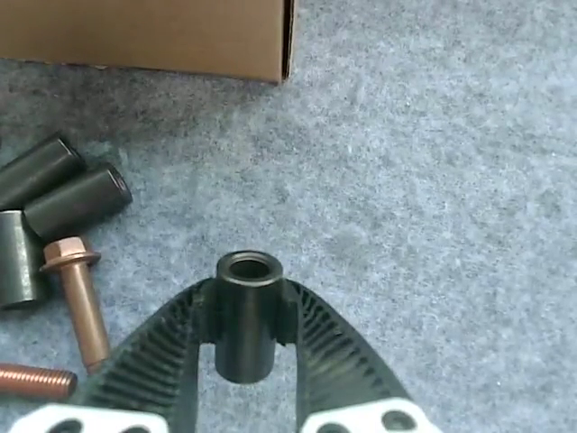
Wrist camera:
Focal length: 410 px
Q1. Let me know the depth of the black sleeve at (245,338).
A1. 4.4 inches

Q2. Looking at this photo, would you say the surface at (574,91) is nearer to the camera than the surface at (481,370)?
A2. nope

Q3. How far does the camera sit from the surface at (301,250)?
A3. 6.3 inches

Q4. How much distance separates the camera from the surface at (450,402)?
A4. 5.8 inches

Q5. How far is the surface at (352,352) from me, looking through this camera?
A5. 3.7 inches

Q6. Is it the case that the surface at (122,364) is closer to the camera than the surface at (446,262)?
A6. yep

